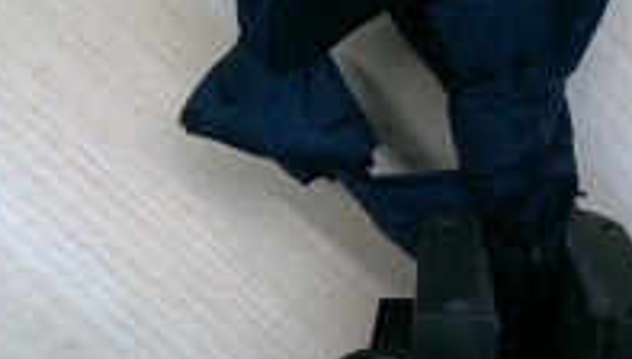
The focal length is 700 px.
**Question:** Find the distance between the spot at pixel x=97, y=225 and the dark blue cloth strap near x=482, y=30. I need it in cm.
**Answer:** 7.6 cm

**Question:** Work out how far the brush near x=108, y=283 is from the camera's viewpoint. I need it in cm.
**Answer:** I don't see the brush anywhere in the frame.

